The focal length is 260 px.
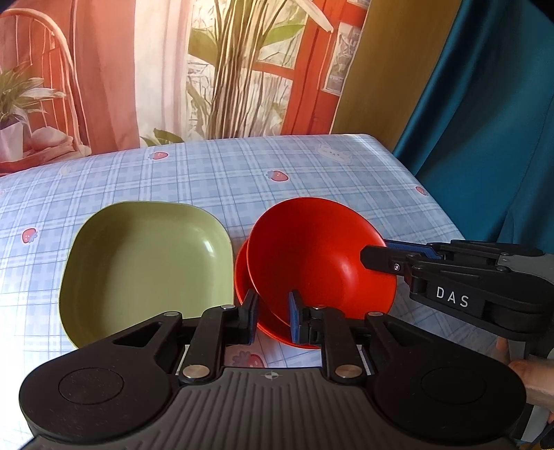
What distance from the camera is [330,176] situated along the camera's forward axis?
365 mm

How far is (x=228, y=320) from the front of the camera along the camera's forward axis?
9.6 centimetres

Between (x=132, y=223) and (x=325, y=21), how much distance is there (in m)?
0.411

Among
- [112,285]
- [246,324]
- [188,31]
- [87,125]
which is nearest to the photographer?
[246,324]

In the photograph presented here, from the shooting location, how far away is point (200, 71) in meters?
0.349

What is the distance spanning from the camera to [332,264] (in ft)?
0.724

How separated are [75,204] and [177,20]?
297mm

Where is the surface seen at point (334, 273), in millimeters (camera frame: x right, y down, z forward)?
(55, 36, 218)

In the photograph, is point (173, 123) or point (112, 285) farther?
point (173, 123)

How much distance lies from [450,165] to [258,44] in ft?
1.307

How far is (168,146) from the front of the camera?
1.164 feet

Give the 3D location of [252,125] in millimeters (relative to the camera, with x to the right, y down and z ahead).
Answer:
(-34, -198, 455)

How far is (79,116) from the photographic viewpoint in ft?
1.085

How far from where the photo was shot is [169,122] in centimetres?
40.7

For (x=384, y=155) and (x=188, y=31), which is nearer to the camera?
(x=188, y=31)

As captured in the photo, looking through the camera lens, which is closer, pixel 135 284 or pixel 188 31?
pixel 135 284

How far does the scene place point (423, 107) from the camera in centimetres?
48.0

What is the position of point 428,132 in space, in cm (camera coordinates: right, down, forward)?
(37.9, -23.8, 50.7)

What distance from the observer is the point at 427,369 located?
0.172 ft

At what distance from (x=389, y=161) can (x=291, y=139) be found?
0.186 meters

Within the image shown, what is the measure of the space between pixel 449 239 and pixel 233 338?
1.221ft

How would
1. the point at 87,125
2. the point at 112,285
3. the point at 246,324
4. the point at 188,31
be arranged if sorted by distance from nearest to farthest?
the point at 246,324 → the point at 112,285 → the point at 188,31 → the point at 87,125

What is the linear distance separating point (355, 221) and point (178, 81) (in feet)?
1.157
